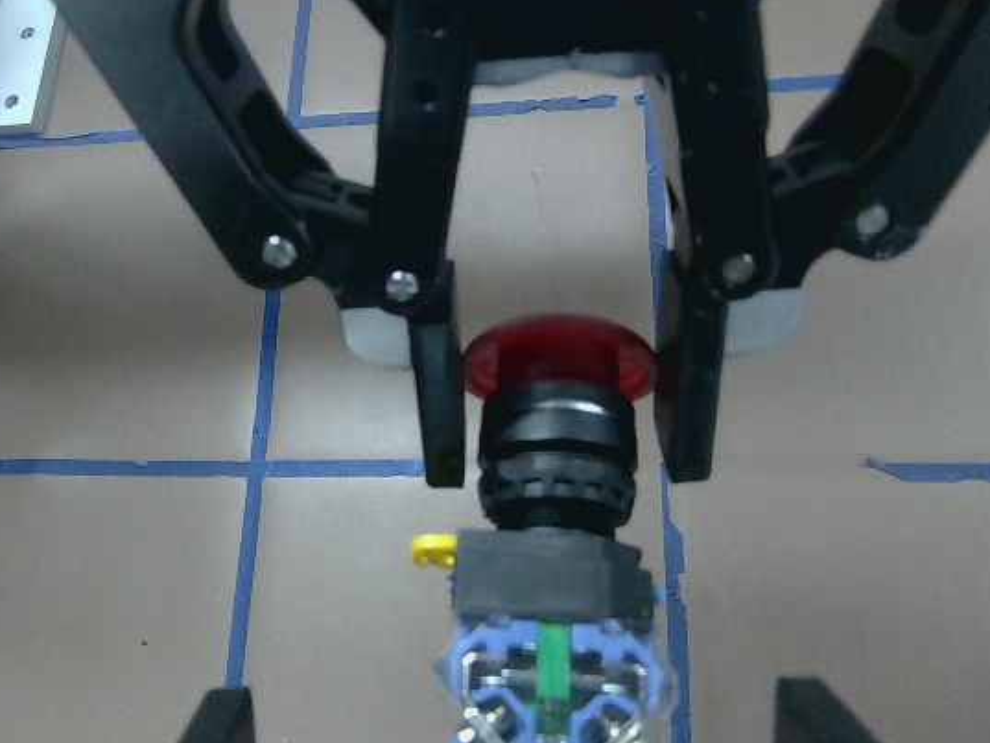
Q: fingertip offset to the red cap at pixel <559, 356> in gripper frame? -> right by 1.0 centimetres, up by 6.4 centimetres, forward by 0.9 centimetres
